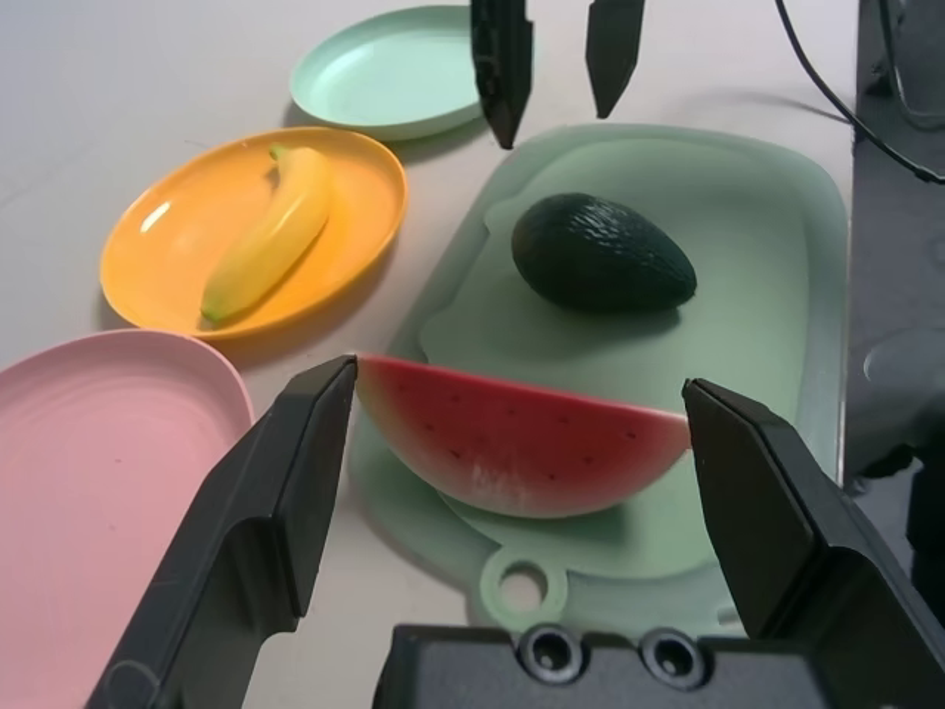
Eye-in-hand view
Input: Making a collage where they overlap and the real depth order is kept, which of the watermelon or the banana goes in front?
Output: the watermelon
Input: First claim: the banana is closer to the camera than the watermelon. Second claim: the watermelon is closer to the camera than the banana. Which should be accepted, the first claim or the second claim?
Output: the second claim
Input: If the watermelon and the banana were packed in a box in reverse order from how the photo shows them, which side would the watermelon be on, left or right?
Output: left
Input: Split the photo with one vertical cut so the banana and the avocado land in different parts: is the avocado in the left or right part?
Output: right
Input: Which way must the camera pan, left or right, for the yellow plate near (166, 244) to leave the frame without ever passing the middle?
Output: right
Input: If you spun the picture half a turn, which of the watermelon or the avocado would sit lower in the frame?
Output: the avocado
